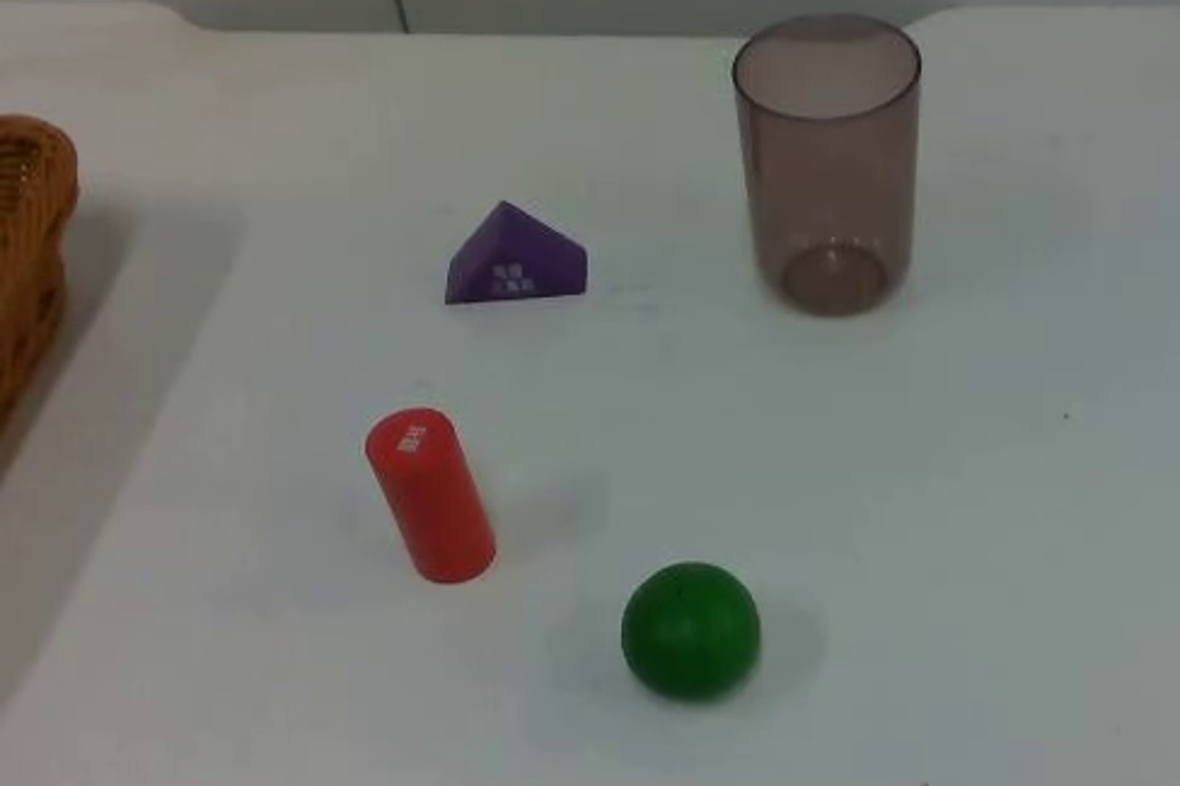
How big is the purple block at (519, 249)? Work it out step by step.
Real size ≈ 5.2 cm
Opposite edges: (454, 254), (580, 245)
Apparent size = √((580 − 454)² + (254 − 245)²) = 126 px
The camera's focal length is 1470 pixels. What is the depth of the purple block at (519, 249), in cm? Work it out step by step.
Distance from the camera = focal length × real size / apparent size = 1470 × 5.2 / 126 = 60.7 cm
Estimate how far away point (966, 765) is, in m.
0.445
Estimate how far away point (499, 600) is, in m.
0.502
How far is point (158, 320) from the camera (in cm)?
61.7
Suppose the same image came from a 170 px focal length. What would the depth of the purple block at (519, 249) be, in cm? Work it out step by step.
Distance from the camera = focal length × real size / apparent size = 170 × 5.2 / 126 = 7.0 cm
